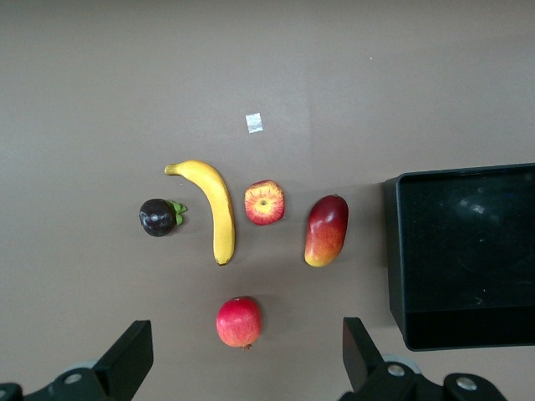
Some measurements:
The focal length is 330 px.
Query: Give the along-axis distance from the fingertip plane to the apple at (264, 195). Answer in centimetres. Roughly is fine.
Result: 34 centimetres
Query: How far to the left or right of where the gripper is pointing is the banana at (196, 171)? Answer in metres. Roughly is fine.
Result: 0.11 metres to the left
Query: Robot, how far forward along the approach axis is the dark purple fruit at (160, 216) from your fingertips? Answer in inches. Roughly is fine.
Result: 14 inches
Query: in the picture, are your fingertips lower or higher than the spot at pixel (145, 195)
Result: lower
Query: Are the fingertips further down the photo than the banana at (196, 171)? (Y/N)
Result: Y
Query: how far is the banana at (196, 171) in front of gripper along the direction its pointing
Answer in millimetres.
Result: 366 millimetres
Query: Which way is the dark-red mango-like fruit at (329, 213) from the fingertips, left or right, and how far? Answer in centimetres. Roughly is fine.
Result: 10 centimetres to the right
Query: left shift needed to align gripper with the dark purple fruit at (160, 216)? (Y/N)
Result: Y
